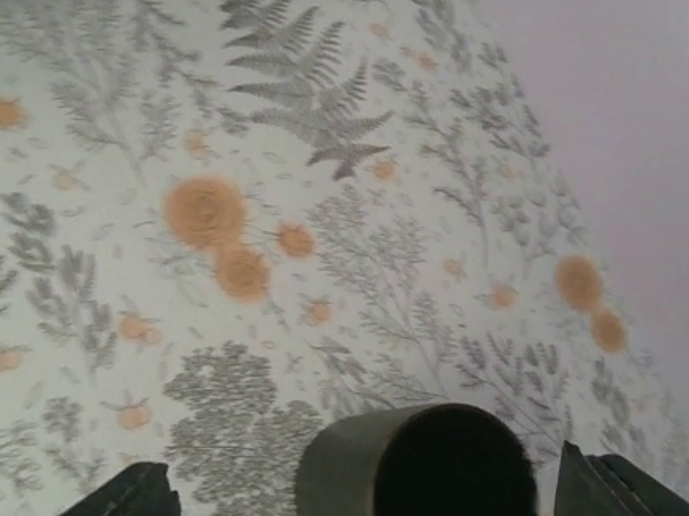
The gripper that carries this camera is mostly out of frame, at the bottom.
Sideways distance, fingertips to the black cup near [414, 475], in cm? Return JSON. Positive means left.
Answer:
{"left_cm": -1.7}
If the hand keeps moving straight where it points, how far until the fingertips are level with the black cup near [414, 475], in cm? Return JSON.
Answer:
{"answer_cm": 21.7}
